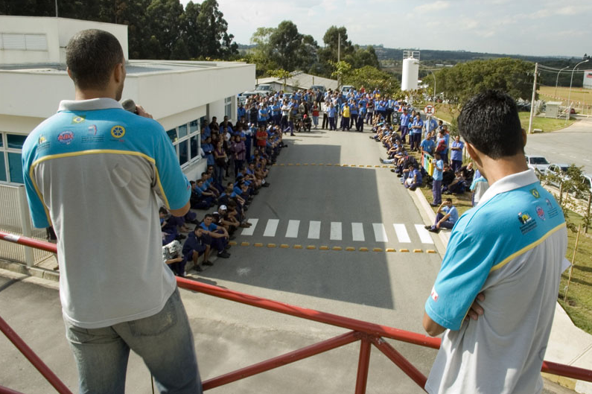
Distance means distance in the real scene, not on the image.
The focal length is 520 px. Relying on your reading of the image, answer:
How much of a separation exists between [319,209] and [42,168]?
57.6 feet

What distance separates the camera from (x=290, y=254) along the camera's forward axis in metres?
15.4

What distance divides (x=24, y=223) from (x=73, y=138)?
1028 centimetres

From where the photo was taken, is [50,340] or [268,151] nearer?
[50,340]

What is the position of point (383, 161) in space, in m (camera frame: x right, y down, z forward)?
(4.50, -1.83, 26.61)

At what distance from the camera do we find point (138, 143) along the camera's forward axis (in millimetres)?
2177

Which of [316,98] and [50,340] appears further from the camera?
[316,98]

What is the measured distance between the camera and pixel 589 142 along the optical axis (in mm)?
58581

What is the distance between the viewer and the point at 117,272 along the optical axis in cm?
219

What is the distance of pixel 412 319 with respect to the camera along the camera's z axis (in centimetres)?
1157

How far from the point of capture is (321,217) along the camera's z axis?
18.7 meters

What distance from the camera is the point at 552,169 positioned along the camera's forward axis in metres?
22.6

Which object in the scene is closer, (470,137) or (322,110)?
(470,137)

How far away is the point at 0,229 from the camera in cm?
1153

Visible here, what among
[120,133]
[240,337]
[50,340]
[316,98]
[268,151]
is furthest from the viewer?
[316,98]

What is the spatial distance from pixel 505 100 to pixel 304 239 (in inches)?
569

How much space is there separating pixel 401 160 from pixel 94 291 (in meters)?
23.0

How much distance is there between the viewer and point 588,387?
901cm

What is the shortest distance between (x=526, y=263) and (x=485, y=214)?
0.80 feet

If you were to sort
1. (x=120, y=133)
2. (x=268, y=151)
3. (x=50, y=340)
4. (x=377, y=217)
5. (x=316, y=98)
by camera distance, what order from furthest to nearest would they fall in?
(x=316, y=98) → (x=268, y=151) → (x=377, y=217) → (x=50, y=340) → (x=120, y=133)

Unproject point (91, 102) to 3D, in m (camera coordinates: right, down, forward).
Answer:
(-0.87, -0.40, 2.22)

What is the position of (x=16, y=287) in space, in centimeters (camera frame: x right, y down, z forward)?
(-517, 168, 961)

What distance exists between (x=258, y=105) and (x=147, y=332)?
30355 mm
